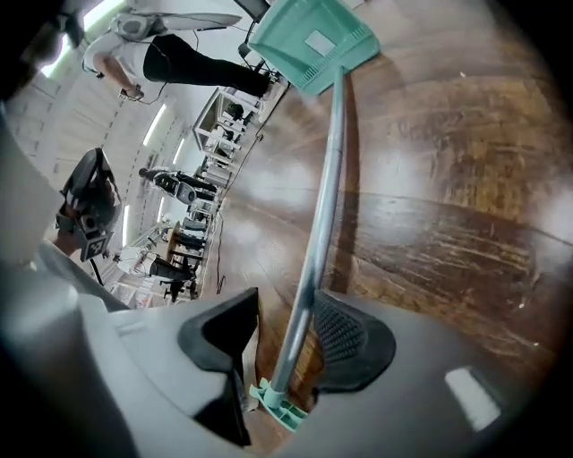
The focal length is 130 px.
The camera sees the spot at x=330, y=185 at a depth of 13.9 centimeters.
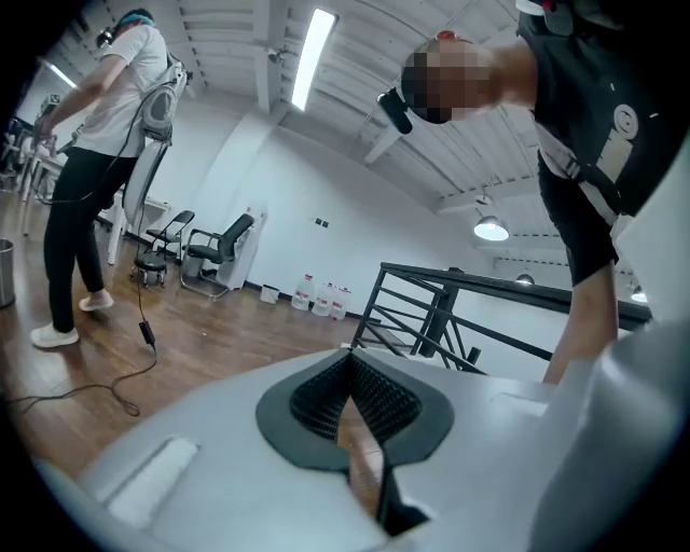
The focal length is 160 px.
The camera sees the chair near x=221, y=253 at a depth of 137.4 centimeters.
